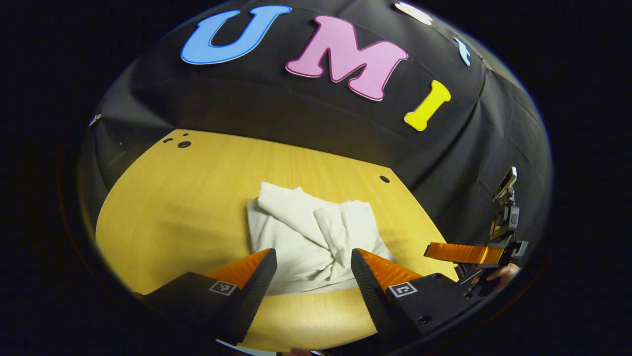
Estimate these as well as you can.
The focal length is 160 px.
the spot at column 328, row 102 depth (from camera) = 45.6 cm
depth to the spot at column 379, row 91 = 42.2 cm
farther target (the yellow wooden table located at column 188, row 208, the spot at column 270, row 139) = The spot at column 270, row 139
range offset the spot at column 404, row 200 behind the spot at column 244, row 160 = 11.6 cm
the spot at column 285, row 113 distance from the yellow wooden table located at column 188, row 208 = 42.8 cm
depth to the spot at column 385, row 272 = 9.1 cm
